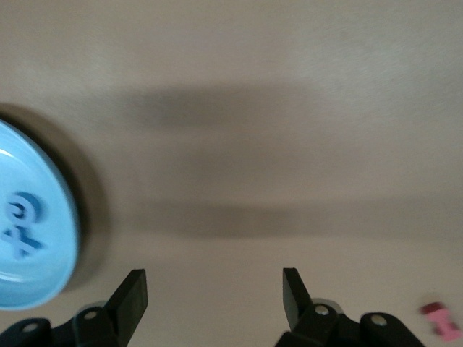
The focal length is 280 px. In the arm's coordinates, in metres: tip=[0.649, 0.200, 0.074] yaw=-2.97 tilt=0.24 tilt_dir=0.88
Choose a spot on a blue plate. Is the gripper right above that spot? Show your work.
Blue plate: at (39, 220)
Spot straight below the gripper: (235, 221)
Error right in the image ≈ -0.184 m
Error up in the image ≈ -0.007 m
Image right, in the arm's axes = (cos(yaw), sin(yaw)) = (cos(-2.97), sin(-2.97)) = (-0.985, -0.171)
Image up, in the arm's axes = (-sin(yaw), cos(yaw)) = (0.171, -0.985)
Move = error right · image right + error up · image up = -0.184 · (-0.985, -0.171) + (-0.007) · (0.171, -0.985) = (0.180, 0.038) m
Goal = tip + move = (0.649, 0.200) + (0.180, 0.038) = (0.829, 0.238) m
Distance to move = √(0.180² + 0.038²) = 0.184 m
Lined up (within 0.02 m)? 0.184 ≥ 0.02, so no
